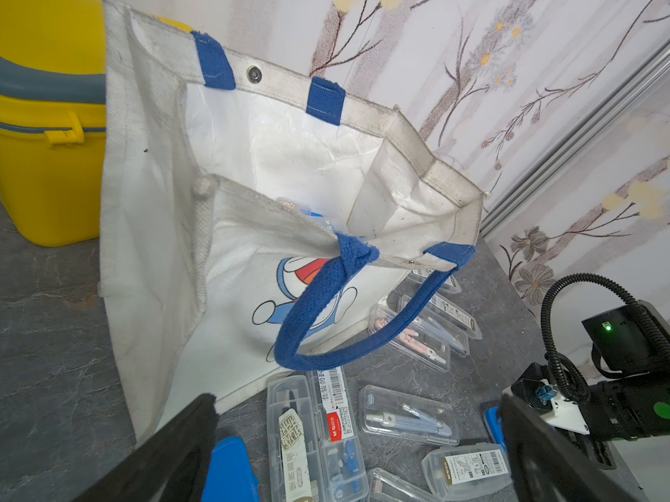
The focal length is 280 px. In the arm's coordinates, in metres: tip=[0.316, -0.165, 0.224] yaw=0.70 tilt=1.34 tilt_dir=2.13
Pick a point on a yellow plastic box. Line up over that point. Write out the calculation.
Yellow plastic box: pixel (25, 49)
Spot straight below the gripper: (218, 501)
Gap right in the image: about -0.222 m
Gap up in the image: about 0.185 m
Image right, in the arm's axes = (cos(yaw), sin(yaw)) = (cos(0.70), sin(0.70)) = (0.765, 0.644)
Image up, in the arm's axes = (-sin(yaw), cos(yaw)) = (-0.644, 0.765)
Move = gap right * image right + gap up * image up = -0.222 * (0.765, 0.644) + 0.185 * (-0.644, 0.765) = (-0.289, -0.001) m
Target = tip + move = (0.316, -0.165) + (-0.289, -0.001) = (0.027, -0.166) m
Distance to move = sqrt((-0.289)^2 + (-0.001)^2) = 0.289 m
Lined up to begin with (within 0.02 m)? 0.289 >= 0.02, so no
